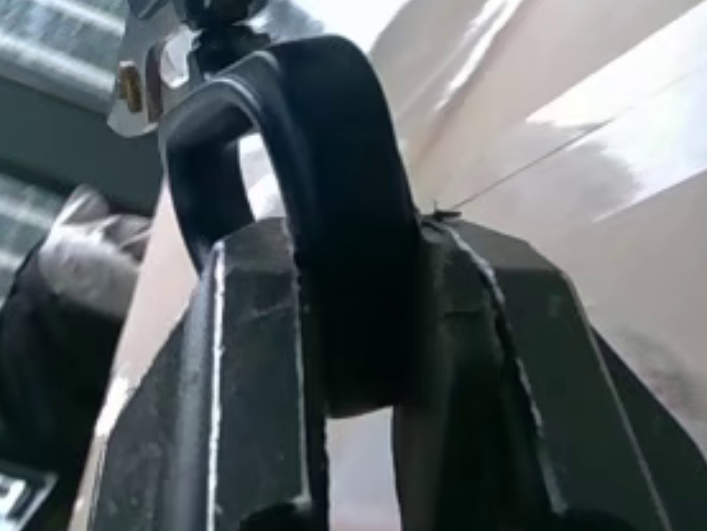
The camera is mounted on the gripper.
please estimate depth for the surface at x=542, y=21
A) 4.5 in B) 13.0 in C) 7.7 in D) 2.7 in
B) 13.0 in
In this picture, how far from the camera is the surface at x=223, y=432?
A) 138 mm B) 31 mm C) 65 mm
C) 65 mm
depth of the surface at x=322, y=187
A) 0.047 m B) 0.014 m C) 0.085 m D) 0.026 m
C) 0.085 m
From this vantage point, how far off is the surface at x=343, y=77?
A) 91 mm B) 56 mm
A) 91 mm
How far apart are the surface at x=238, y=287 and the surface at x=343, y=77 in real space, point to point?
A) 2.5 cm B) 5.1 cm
A) 2.5 cm
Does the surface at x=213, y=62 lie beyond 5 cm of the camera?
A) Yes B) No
A) Yes
